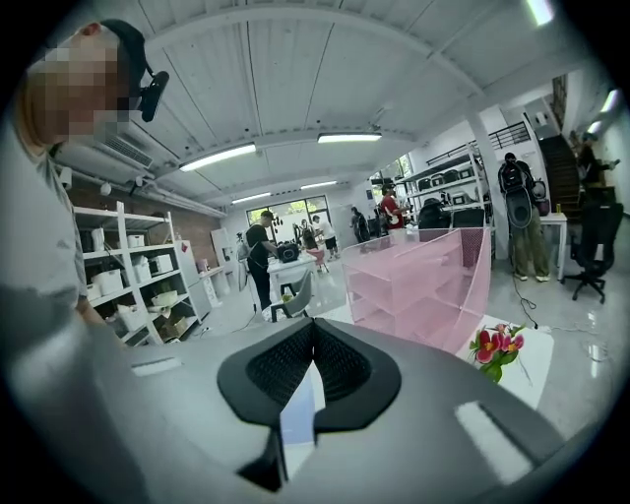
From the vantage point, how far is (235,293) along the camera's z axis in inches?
141.71

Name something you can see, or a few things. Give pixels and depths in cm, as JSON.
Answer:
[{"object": "organizer", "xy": [418, 285], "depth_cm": 28.0}]

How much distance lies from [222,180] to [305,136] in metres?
2.398

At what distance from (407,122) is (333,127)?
1550mm

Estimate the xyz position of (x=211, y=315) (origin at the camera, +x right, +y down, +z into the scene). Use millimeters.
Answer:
(-2104, 1381, 2478)

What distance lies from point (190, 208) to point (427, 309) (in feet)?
15.230

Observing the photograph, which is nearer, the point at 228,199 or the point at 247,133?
the point at 247,133

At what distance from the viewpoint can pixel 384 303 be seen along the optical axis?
0.304 meters

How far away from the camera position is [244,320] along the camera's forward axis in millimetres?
2219

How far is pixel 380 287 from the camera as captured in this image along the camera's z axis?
305 millimetres

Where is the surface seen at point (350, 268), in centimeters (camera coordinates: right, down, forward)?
(10.1, 6.2, 42.2)

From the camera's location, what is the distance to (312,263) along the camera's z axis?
5.966ft

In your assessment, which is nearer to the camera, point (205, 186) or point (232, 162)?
point (232, 162)

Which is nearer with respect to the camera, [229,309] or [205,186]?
[229,309]

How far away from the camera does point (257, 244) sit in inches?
75.38

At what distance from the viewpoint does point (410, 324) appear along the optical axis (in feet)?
0.927

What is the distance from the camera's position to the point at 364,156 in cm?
361.9

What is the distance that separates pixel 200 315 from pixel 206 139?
9.878ft
